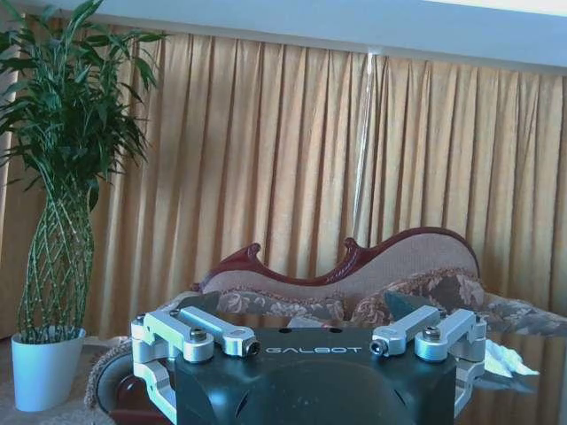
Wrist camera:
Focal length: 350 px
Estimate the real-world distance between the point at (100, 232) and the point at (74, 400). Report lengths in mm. The real-world distance between the point at (100, 232) and the point at (74, 400) is approximately 1111 millimeters.
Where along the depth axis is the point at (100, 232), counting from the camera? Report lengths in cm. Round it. The point at (100, 232) is at a depth of 249 centimeters.
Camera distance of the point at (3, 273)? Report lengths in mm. From where the picture was taken, the point at (3, 273) is about 2428 millimeters away.
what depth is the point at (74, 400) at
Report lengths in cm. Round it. The z-distance from the camera to the point at (74, 400) is 182 centimeters.
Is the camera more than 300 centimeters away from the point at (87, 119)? no
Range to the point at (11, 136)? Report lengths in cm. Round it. In this image, the depth of the point at (11, 136) is roughly 235 centimeters.
